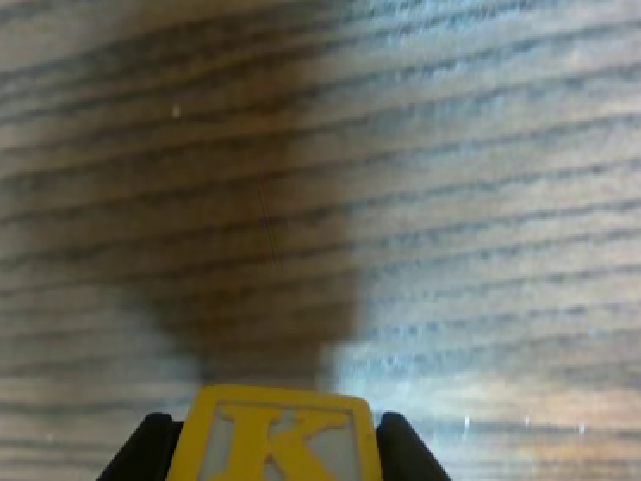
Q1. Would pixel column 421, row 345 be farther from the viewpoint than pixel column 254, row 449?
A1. Yes

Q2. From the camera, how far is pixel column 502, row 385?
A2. It's about 11.8 cm away.

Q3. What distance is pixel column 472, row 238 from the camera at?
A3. Its depth is about 10.6 cm.

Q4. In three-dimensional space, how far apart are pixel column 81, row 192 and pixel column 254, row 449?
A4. They're about 5.4 cm apart.

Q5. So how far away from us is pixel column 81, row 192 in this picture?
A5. 9.7 cm or so.

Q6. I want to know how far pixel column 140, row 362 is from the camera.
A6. Maybe 11.1 cm.

